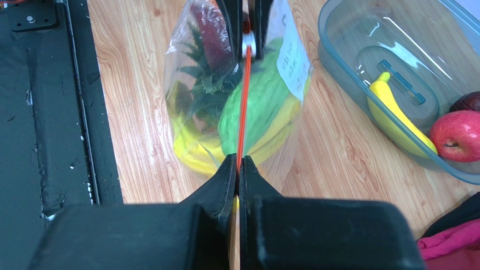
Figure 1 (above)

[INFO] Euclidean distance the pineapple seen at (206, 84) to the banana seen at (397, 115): 32.4 cm
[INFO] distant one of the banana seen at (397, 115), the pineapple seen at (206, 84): the banana
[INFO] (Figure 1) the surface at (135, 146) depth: 36.7 cm
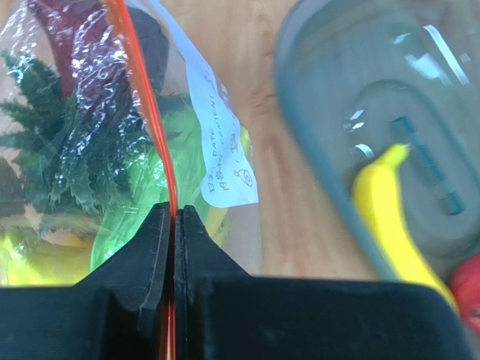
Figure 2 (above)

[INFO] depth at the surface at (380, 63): 41.9 cm
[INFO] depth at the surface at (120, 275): 8.4 cm
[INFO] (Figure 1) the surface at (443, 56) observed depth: 47.1 cm
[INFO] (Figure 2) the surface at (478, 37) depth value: 45.4 cm
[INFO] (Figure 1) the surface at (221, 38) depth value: 18.5 cm
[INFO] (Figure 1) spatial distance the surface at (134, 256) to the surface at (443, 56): 63.2 cm
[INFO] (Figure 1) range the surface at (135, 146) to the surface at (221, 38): 24.9 cm
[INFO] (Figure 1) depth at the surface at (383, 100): 38.2 cm
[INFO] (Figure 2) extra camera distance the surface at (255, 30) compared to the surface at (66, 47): 21.6 cm
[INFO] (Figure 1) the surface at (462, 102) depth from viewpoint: 40.5 cm
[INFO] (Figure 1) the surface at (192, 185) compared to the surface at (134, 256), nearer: the surface at (134, 256)
